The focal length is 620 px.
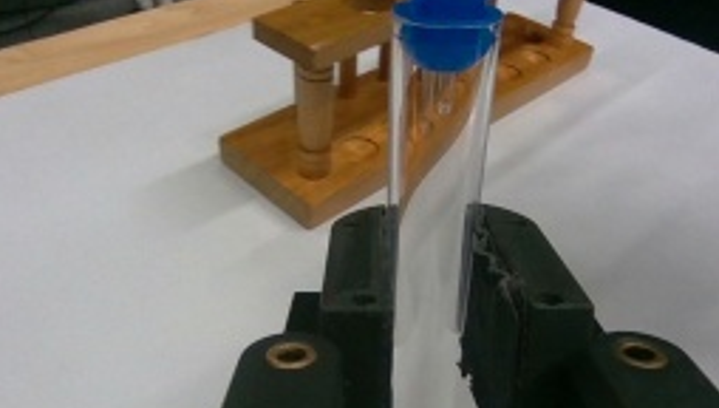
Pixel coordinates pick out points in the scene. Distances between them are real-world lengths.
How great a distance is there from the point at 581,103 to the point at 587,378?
324 millimetres

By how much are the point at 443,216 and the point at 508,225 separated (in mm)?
25

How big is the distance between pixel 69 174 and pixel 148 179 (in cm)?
3.8

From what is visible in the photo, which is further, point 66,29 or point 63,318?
point 66,29

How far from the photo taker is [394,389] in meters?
0.09

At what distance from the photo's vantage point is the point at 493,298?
0.280 ft

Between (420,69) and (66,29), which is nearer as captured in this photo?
(420,69)

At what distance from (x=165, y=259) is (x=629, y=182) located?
0.745 ft

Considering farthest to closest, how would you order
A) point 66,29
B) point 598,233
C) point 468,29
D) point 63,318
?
point 66,29 > point 598,233 > point 63,318 > point 468,29

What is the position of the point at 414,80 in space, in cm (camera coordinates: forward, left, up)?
(6.8, -0.6, 1.3)

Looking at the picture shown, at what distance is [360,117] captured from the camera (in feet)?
1.04

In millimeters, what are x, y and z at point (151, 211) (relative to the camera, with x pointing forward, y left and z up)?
(277, 93, -3)

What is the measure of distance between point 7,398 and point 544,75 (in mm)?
313

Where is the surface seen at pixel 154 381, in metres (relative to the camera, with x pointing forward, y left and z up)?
(0.210, 0.071, -0.061)

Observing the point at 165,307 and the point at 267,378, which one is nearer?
the point at 267,378

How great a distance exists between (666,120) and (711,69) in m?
0.09

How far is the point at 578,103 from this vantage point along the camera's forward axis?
368 millimetres

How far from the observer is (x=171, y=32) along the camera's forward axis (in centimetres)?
45.5

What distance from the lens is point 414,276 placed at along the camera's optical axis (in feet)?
0.26

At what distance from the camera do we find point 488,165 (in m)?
0.32

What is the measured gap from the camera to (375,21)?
240mm

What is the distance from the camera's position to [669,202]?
0.985 feet

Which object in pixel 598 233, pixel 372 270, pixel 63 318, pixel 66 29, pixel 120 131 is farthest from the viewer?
pixel 66 29
